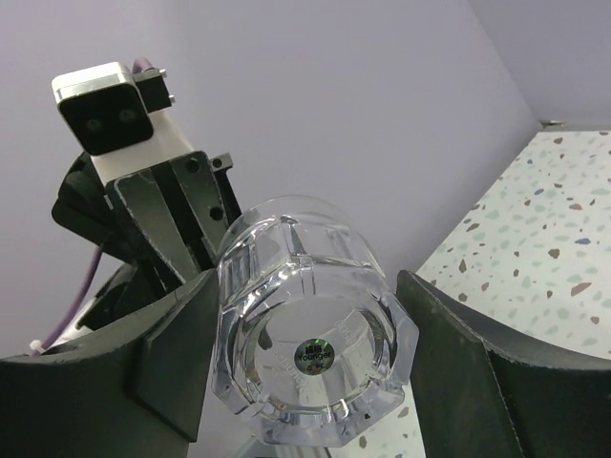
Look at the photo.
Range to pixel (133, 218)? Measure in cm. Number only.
20.1

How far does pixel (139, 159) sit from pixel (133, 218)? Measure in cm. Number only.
4.0

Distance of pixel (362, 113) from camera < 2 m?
Yes

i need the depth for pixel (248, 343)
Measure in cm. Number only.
11.5

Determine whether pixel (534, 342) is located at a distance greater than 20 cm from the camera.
No

